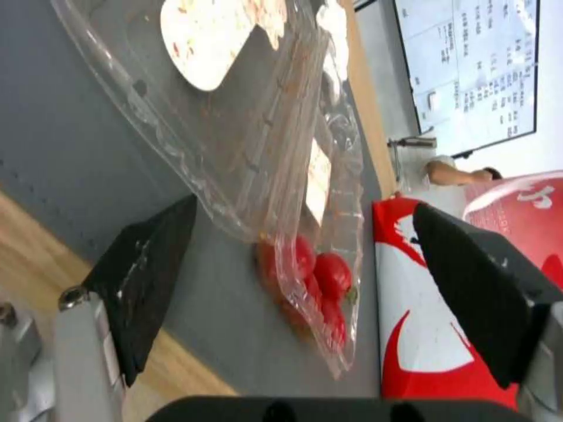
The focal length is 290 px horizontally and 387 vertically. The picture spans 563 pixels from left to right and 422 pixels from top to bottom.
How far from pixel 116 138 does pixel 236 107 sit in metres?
0.075

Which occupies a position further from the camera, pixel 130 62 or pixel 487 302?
pixel 130 62

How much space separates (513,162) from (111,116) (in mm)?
3878

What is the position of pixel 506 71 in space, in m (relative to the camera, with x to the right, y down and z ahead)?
(2.120, -0.995, 2.647)

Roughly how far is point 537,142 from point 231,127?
3769 mm

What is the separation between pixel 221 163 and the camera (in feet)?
0.480

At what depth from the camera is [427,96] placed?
331.0 cm

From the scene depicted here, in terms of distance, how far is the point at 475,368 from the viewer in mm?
283

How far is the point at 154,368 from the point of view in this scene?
0.338ft

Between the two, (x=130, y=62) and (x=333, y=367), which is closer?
(x=130, y=62)

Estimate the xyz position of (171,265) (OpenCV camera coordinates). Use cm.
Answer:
(-4.0, 1.4, 10.4)

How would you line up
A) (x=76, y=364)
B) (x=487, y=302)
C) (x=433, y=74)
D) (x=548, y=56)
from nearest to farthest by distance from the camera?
1. (x=76, y=364)
2. (x=487, y=302)
3. (x=548, y=56)
4. (x=433, y=74)

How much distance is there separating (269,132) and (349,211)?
0.093 m

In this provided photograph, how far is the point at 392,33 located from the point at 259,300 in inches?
141.33

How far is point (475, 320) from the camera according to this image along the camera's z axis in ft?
0.297

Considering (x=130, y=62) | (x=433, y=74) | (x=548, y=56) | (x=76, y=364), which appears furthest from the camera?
(x=433, y=74)

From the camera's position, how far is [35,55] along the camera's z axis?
8.2 cm

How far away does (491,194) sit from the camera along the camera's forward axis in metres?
0.301

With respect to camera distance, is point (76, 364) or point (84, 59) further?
point (84, 59)

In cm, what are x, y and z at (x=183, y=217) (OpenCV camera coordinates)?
(-3.9, 0.1, 11.4)

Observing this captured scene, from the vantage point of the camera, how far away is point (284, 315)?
0.178 metres

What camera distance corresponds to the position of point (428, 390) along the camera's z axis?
304 mm

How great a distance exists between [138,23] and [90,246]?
2.73 inches
